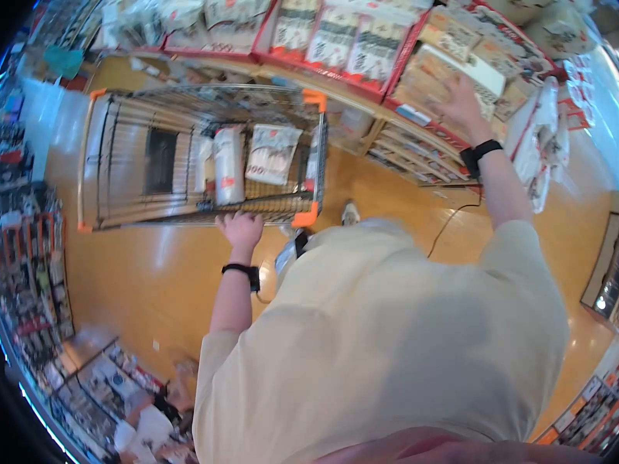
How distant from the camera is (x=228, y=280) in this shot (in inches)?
19.25

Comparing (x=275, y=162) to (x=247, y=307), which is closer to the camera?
(x=247, y=307)

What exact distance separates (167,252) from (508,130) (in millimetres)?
2145

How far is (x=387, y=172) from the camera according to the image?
1.315m

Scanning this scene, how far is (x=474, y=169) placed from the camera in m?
0.415

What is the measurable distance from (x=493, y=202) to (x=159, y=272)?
218.0 cm

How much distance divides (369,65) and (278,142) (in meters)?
0.529

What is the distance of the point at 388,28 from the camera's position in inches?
16.08

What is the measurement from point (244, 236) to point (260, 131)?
0.598 meters

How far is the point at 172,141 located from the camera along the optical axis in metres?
0.850

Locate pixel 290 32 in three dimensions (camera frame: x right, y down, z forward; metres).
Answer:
(-0.067, -0.560, 0.497)

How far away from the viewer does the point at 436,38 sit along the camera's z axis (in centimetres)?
38.3

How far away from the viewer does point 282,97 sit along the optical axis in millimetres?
1001

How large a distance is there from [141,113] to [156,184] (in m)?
0.300

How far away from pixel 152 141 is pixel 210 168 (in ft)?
0.983

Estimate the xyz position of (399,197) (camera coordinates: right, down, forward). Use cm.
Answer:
(53.1, -20.2, 132.7)

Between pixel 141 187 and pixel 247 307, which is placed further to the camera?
pixel 141 187

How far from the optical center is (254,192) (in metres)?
1.067

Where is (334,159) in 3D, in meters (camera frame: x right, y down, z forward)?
(0.147, -0.443, 1.407)

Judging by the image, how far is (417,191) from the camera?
1.267 metres
